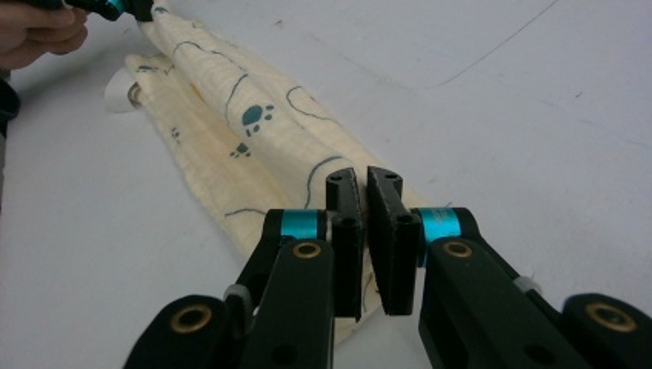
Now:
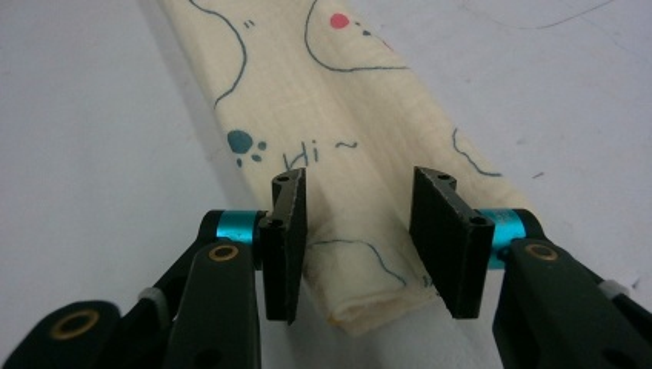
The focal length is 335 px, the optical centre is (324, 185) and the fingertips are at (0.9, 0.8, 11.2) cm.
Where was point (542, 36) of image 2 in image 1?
[442, 90]
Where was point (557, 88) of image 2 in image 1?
[457, 130]
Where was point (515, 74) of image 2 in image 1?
[424, 126]
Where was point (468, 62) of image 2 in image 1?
[387, 125]
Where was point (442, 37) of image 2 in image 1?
[366, 110]
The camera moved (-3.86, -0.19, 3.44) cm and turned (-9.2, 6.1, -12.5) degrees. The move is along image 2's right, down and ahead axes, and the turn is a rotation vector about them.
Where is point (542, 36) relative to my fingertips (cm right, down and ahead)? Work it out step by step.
Match in image 1: (442, 90)
Lens distortion: small
Without the rotation = (442, 90) rotated by (9.2, -6.1, 12.5) degrees = (432, 59)
Shift in x = 432 - 542 = -110 px
Pixels from centre = 432 - 324 = 108 px
Depth = (focal length × move right - pixels from centre × move ahead) / shift = (335 × (-3.86) - 108 × 3.44) / (-110) = (-1293.1 - 371.52) / (-110) = -1664.62 / (-110) = 15.1 cm
Right of the camera = (x - centre x) × depth / focal length = (542 - 324) × 15.1 / 335 = 9.8 cm
Down from the camera = (y - centre y) × depth / focal length = (36 - 185) × 15.1 / 335 = -6.7 cm
Offset = (right, down, depth) - fingertips = (9.8, -6.7, 15.1) - (0.9, 0.8, 11.2) = (8.9, -7.5, 3.9) cm
Between the fingers? no
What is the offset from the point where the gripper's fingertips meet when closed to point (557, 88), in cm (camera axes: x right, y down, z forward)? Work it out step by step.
Match in image 1: (457, 130)
Lens distortion: small
Without the rotation = (457, 130) rotated by (9.2, -6.1, 12.5) degrees = (435, 103)
Shift in x = 435 - 557 = -122 px
Pixels from centre = 435 - 324 = 111 px
Depth = (focal length × move right - pixels from centre × move ahead) / shift = (335 × (-3.86) - 111 × 3.44) / (-122) = (-1293.1 - 381.84) / (-122) = -1674.94 / (-122) = 13.7 cm
Right of the camera = (x - centre x) × depth / focal length = (557 - 324) × 13.7 / 335 = 9.5 cm
Down from the camera = (y - centre y) × depth / focal length = (88 - 185) × 13.7 / 335 = -4.0 cm
Offset = (right, down, depth) - fingertips = (9.5, -4.0, 13.7) - (0.9, 0.8, 11.2) = (8.6, -4.8, 2.5) cm
Between the fingers? no
